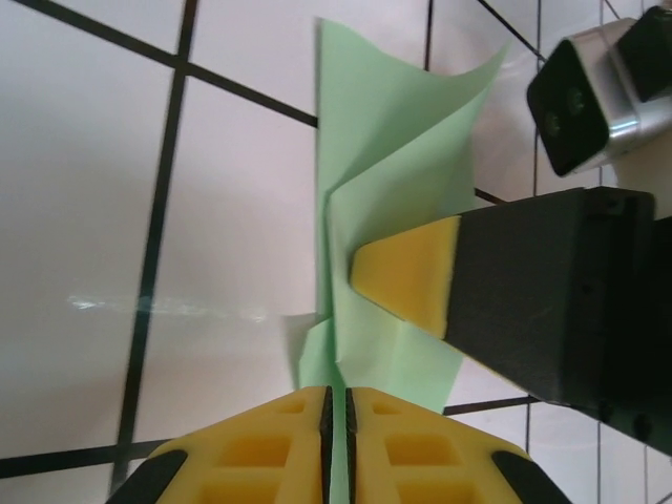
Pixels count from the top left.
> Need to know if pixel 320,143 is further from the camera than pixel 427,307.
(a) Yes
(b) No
a
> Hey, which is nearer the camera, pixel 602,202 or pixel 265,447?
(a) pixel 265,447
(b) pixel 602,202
a
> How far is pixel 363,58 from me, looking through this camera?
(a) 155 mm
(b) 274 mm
a
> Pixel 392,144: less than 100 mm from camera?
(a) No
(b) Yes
a
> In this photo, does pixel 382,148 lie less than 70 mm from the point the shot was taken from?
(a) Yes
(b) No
b
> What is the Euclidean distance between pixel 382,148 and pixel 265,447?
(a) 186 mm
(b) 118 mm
b
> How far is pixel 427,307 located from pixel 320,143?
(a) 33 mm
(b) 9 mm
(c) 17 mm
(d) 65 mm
d
